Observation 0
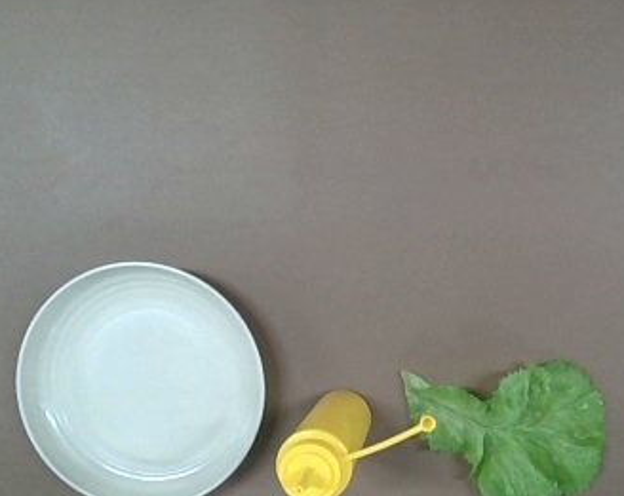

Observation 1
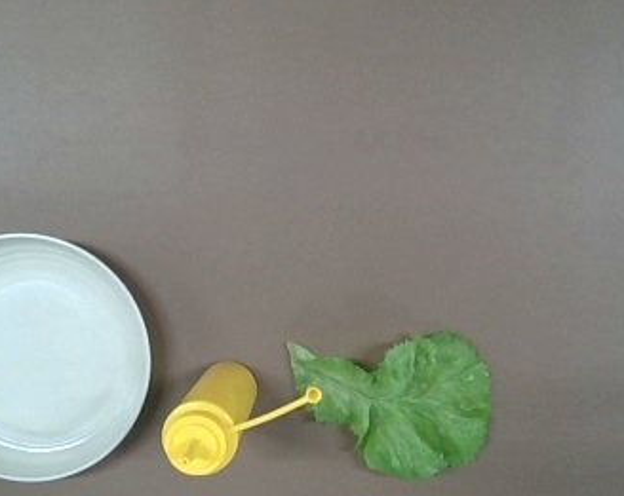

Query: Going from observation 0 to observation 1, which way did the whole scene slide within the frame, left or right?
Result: Left.
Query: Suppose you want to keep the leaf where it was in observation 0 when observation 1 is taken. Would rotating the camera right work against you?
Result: Yes.
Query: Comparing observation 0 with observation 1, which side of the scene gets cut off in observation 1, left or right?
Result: Left.
